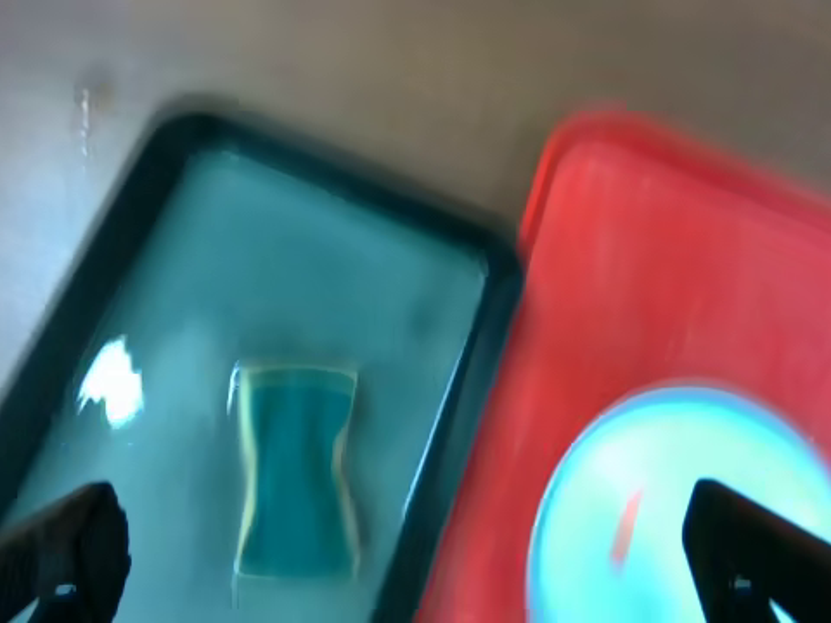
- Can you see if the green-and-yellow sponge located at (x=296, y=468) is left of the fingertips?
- Yes
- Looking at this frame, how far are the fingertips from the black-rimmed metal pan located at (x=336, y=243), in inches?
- About 8.4 in
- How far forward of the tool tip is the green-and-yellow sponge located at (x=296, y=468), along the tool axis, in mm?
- About 132 mm
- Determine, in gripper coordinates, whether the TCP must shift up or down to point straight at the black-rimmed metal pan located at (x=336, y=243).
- Down
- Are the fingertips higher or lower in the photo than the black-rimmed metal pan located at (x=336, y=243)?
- Lower
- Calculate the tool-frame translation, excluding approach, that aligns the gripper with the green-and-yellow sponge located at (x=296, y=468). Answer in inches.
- Left: 2.0 in; down: 4.2 in
